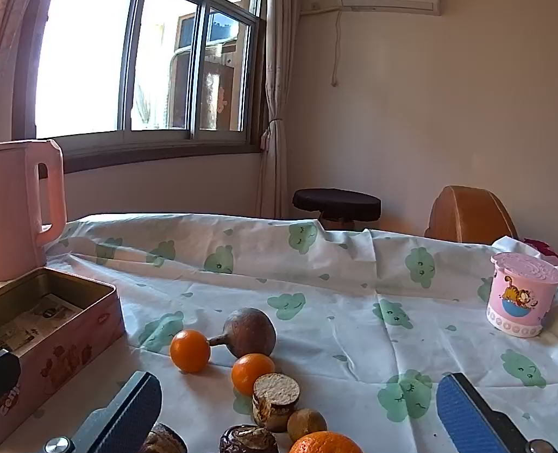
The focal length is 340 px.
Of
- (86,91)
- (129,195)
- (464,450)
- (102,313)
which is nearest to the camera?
(464,450)

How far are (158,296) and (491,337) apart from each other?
0.398m

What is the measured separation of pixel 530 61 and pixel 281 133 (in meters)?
2.019

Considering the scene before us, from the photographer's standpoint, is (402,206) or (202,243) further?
(402,206)

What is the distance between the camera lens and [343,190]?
2.460 meters

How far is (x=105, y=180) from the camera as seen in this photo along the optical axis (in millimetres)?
1344

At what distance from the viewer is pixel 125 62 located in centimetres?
136.6

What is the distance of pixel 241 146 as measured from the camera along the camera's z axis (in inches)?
89.33

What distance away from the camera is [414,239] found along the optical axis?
1.556 ft

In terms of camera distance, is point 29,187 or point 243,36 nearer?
point 29,187

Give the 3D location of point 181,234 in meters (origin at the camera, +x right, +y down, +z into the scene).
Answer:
(-0.150, 0.010, 0.498)

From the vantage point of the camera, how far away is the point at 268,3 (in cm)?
205.9

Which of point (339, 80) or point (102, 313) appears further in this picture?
point (339, 80)

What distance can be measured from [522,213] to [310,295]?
93.36 inches

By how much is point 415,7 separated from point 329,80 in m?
0.938

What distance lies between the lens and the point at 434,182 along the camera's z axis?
7.449ft

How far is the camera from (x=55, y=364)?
0.211m

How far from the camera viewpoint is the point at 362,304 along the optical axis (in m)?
0.382

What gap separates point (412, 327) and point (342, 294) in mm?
98

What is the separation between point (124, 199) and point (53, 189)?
110.1 centimetres

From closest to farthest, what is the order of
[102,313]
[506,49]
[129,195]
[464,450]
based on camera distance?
1. [464,450]
2. [102,313]
3. [129,195]
4. [506,49]

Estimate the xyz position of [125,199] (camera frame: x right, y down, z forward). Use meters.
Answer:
(-0.726, -0.147, 1.469)

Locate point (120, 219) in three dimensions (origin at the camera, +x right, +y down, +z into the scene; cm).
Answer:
(-26.6, -1.9, 52.0)
